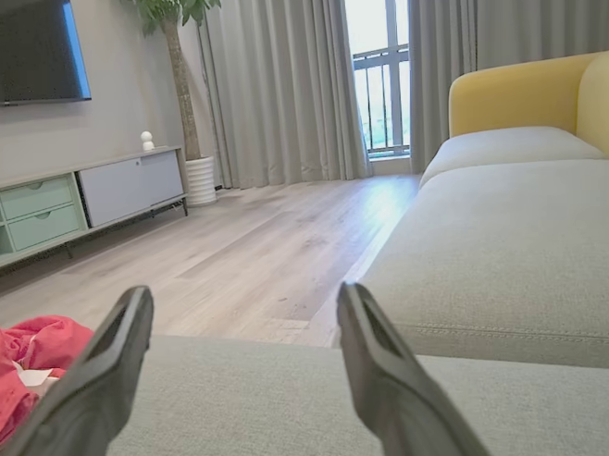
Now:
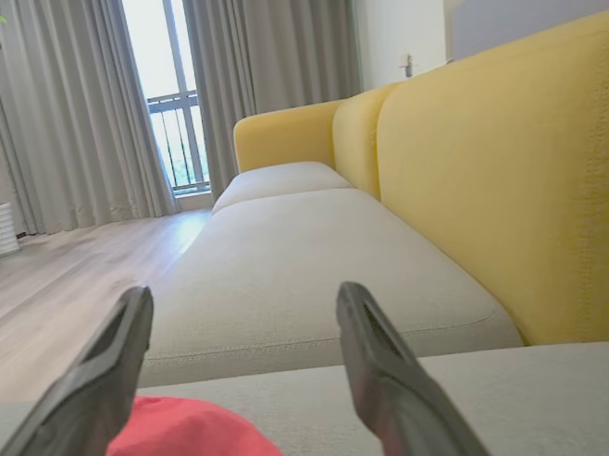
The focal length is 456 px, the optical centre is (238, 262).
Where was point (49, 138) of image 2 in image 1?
[252, 95]
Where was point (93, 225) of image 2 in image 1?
[284, 183]
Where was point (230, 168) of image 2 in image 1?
[437, 131]
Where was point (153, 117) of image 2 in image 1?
[356, 73]
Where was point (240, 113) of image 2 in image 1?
[457, 69]
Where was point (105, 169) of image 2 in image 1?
[301, 128]
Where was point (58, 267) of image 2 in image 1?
[252, 221]
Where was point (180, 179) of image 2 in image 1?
[377, 142]
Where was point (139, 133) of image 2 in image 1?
[340, 91]
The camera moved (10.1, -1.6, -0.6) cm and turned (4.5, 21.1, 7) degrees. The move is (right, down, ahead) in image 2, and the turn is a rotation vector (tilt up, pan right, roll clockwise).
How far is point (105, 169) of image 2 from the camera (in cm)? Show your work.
Same point in image 1: (301, 128)
Lens distortion: small
With the camera's turn undone = (301, 128) rotated by (-4.5, -21.1, -7) degrees = (117, 167)
Disparity in x = 117 − 105 = 12 px
Pixels from centre = 117 − 238 = -121 px
Depth = (focal length × move right − pixels from centre × move ahead) / disparity = (456 × 10.1 − (-121) × (-0.6)) / 12 = (4605.6 − 72.6) / 12 = 4533 / 12 = 377.8 cm
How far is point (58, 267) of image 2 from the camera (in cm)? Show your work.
Same point in image 1: (252, 221)
Lens distortion: small
With the camera's turn undone = (252, 221) rotated by (-4.5, -21.1, -7) degrees = (75, 265)
Disparity in x = 75 − 58 = 17 px
Pixels from centre = 75 − 238 = -163 px
Depth = (focal length × move right − pixels from centre × move ahead) / disparity = (456 × 10.1 − (-163) × (-0.6)) / 17 = (4605.6 − 97.8) / 17 = 4507.8 / 17 = 265.2 cm
